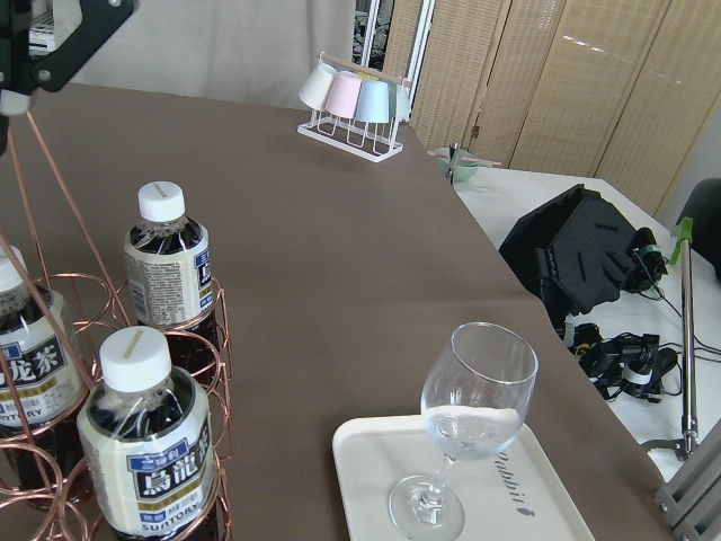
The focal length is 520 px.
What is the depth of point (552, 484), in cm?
52.0
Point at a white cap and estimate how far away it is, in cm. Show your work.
Pixel: (133, 354)
Opposite edges: (128, 327), (141, 390)
Span in pixels = sqrt((141 - 128)^2 + (390 - 327)^2) = 64 px
Actual span ≈ 3.6 cm
Distance from the camera = focal length * actual span / span in pixels = 520 * 3.6 / 64 = 29.2 cm
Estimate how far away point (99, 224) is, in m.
0.777
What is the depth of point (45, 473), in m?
0.372
